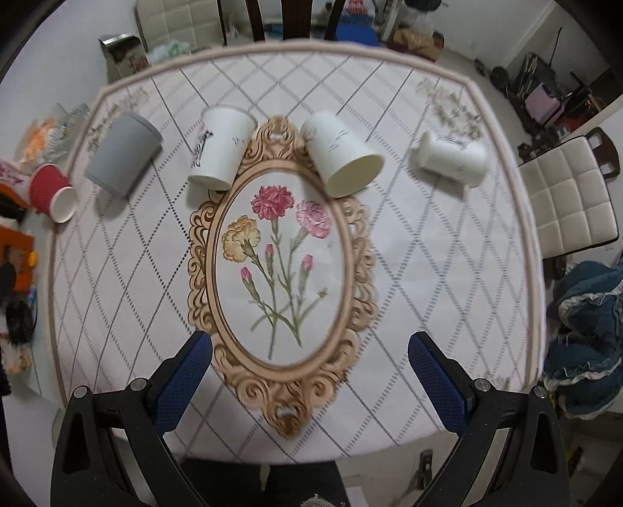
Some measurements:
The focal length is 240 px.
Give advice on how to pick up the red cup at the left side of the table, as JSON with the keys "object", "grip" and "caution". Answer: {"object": "red cup", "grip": "close gently around the sides", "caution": "avoid squeezing hard, as it could be crushed"}
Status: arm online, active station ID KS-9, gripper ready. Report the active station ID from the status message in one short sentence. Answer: The active station ID is KS-9.
Need depth of the grey cup seen at (122, 156) from the camera. Answer in inches. Just the number. Answer: 8.2
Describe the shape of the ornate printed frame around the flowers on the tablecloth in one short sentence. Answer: The frame is oval.
Could you estimate how far pixel (205, 229) is from the camera, in inches? Just the number. Answer: 10.2
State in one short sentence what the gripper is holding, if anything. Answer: The gripper is not holding anything.
Could you tell me how far apart the white mug seen at (452, 157) and pixel (392, 291) really are, in inches? Just the number. Answer: 7.5
